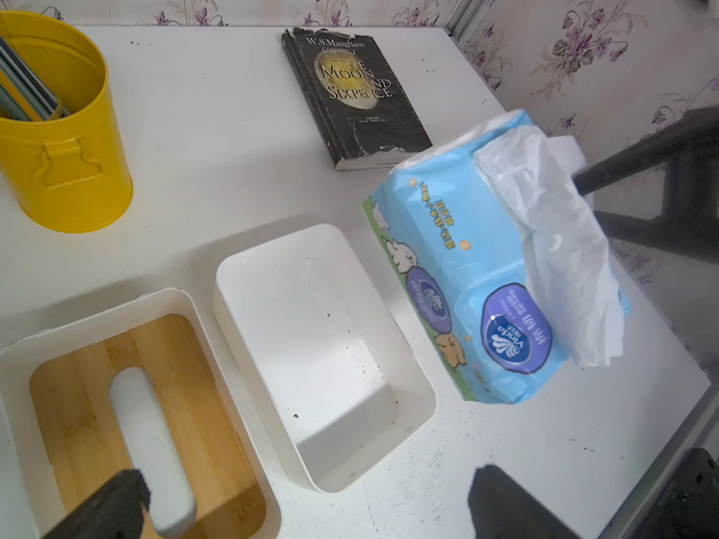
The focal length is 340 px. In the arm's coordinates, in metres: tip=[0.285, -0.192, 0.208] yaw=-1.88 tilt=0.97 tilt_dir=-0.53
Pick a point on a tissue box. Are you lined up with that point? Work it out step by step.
Tissue box: pixel (440, 222)
Where the gripper would land if lowered straight down: (233, 477)
Gap right in the picture ≈ 0.075 m
Gap up in the picture ≈ 0.111 m
Picture right, in the arm's axes = (cos(yaw), sin(yaw)) = (cos(-1.88), sin(-1.88)) = (-0.304, -0.953)
Picture up, in the arm's axes = (-sin(yaw), cos(yaw)) = (0.953, -0.304)
Move = gap right × picture right + gap up × picture up = 0.075 × (-0.304, -0.953) + 0.111 × (0.953, -0.304) = (0.083, -0.105) m
Target = tip + move = (0.285, -0.192) + (0.083, -0.105) = (0.368, -0.297) m
Length of the move = √(0.083² + (-0.105)²) = 0.134 m
Lined up (within 0.02 m)? 0.134 ≥ 0.02, so no
